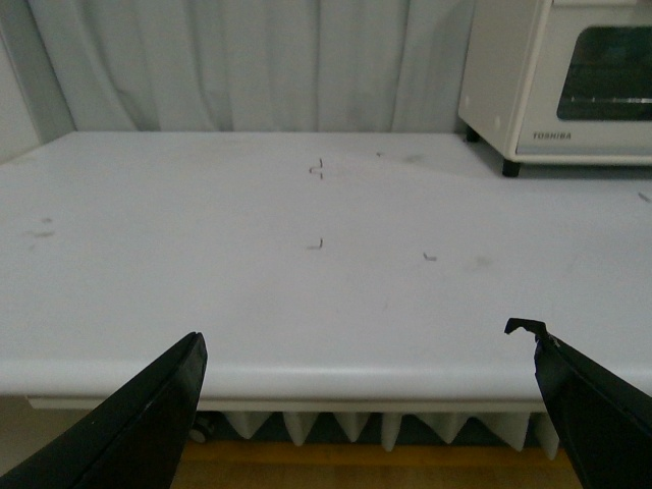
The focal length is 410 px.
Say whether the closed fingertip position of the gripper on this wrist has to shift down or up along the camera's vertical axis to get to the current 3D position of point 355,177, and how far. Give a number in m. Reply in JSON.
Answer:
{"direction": "up", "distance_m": 0.118}

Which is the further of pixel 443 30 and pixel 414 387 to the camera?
pixel 443 30

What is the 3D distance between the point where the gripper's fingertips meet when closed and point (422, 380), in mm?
186

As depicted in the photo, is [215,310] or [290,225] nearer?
[215,310]

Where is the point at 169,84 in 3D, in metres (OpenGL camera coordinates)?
(-0.240, 0.256, -0.622)

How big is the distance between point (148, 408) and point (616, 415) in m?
0.086

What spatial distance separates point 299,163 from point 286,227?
0.179m

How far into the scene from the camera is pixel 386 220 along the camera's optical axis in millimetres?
447

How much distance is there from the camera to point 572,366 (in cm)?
8.5

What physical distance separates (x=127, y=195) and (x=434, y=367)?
417 mm

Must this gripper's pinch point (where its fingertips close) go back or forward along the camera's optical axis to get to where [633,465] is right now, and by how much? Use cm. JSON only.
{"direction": "back", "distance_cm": 3.1}

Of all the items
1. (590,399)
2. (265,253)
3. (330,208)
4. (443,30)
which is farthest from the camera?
(443,30)

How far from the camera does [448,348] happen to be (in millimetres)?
286

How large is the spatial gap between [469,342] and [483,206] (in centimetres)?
22.2

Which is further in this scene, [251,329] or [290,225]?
[290,225]

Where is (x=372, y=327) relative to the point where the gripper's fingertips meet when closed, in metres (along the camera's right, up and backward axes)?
(0.026, -0.036, -0.203)

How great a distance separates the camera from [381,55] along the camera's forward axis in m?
0.597

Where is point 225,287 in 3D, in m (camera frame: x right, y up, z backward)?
(-0.085, -0.032, -0.345)

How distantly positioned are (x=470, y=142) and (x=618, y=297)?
0.409 metres

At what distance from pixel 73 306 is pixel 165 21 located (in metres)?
0.447

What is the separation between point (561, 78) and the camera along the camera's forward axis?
0.439 m

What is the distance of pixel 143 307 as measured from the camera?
1.061ft

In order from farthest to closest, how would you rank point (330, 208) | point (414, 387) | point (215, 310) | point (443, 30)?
point (443, 30), point (330, 208), point (215, 310), point (414, 387)

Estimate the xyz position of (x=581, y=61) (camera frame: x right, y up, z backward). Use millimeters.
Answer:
(275, 203, -433)

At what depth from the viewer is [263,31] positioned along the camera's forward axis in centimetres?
57.9

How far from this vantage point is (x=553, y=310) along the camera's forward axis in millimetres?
320

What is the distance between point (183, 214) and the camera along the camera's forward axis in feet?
1.507
